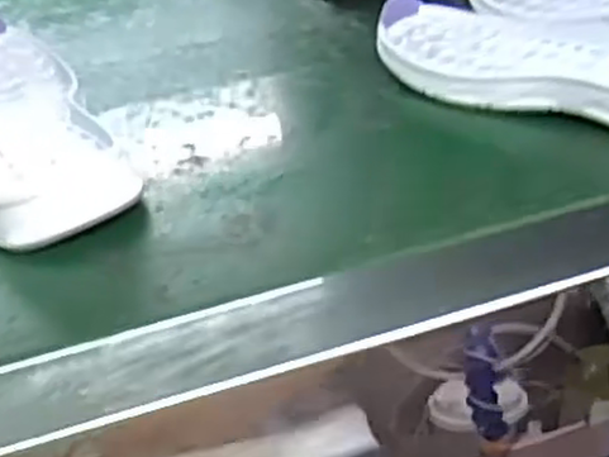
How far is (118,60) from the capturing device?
57.4 cm

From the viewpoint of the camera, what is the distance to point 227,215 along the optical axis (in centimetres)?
38.3

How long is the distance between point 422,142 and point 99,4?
0.361 meters

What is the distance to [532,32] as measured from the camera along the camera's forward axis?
1.670 ft

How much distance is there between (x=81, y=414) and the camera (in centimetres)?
26.7

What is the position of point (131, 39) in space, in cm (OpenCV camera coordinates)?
(-11.9, -12.7, 61.3)

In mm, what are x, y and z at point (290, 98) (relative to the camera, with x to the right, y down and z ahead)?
(-9, -69, 490)

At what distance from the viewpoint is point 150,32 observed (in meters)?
0.623

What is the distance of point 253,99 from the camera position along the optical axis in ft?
1.624

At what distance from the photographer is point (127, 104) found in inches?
19.98

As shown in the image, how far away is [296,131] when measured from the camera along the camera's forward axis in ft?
1.482

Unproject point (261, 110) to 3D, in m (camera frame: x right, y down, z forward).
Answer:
(-0.024, -0.062, 0.480)

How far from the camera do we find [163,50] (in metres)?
0.586

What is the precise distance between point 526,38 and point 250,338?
28.7 centimetres
